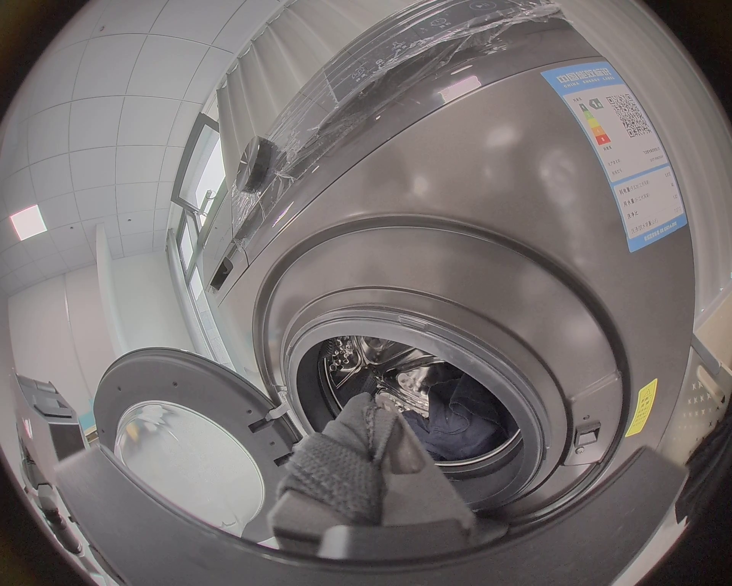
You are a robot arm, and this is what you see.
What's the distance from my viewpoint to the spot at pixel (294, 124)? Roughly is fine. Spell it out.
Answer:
thirteen centimetres
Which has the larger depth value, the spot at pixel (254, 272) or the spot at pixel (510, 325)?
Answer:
the spot at pixel (254, 272)
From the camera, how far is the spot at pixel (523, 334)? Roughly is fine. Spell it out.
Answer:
ten centimetres
